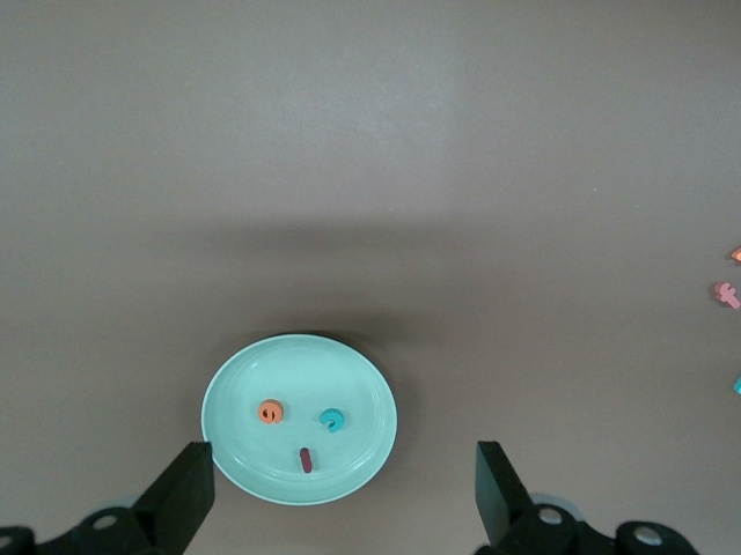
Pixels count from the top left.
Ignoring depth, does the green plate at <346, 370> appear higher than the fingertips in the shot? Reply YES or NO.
YES.
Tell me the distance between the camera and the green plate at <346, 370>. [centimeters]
46.5 centimeters.
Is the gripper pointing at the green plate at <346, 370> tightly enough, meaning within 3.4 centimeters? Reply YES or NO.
NO.
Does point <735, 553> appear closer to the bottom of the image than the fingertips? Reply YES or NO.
YES.
